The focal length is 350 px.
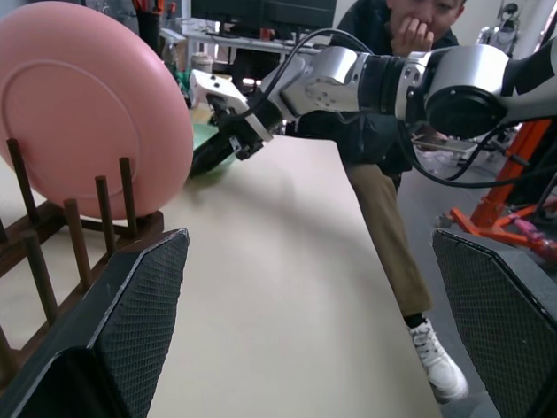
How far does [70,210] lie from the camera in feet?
0.814

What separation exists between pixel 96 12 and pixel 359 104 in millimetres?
264

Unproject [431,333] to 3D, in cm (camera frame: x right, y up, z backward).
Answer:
(38.7, -31.5, -87.3)

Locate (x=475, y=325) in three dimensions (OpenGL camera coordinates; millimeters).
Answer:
(46, -27, -80)

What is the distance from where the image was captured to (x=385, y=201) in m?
0.907

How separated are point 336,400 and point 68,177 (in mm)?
306

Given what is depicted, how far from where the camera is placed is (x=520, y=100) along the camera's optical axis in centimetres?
30.9

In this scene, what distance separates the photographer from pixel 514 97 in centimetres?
31.3

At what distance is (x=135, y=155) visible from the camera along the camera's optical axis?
1.015 feet

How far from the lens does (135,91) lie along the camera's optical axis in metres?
0.278

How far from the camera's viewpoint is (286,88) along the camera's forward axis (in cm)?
42.4

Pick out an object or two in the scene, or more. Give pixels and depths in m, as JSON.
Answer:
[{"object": "seated person", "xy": [371, 30], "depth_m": 0.914}]

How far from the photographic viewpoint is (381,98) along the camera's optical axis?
376 mm

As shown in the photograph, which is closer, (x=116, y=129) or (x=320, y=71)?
(x=116, y=129)

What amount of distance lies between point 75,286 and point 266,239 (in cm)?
19.0

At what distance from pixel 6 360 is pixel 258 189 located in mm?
333

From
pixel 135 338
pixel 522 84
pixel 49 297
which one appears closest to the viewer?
pixel 135 338

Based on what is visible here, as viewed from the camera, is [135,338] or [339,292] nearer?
[135,338]
